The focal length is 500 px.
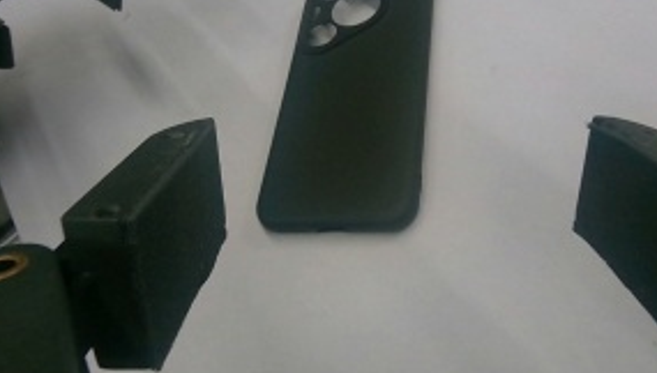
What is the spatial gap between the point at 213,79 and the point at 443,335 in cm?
20.5

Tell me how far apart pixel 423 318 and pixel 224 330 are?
0.088m

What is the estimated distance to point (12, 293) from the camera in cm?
6.5

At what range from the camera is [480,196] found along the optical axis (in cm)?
21.2

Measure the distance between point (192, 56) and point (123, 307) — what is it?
279 millimetres

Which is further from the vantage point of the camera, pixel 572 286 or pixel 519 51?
pixel 519 51

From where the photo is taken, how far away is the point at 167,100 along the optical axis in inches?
12.41

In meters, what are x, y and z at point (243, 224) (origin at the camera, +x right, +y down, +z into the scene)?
(-0.041, 0.018, 0.250)

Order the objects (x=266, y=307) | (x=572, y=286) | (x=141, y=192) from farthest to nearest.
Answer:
(x=266, y=307) → (x=572, y=286) → (x=141, y=192)

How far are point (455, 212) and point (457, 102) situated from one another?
5.9 cm

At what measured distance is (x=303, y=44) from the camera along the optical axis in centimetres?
28.0

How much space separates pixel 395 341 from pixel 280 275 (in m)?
0.061

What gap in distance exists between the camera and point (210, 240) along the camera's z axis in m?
0.097

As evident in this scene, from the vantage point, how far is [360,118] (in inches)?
9.59

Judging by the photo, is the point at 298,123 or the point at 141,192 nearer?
the point at 141,192

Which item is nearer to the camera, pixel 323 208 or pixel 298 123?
pixel 323 208

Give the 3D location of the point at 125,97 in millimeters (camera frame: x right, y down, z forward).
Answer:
(-130, -58, 330)

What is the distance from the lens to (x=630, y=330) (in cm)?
16.9

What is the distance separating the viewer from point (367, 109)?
245 mm

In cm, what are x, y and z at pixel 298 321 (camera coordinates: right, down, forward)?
(-1.2, 5.7, 21.6)

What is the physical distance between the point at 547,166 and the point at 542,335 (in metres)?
0.070

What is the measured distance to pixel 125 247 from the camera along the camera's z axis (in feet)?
0.232

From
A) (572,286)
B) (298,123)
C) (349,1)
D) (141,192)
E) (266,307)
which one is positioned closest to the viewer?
(141,192)
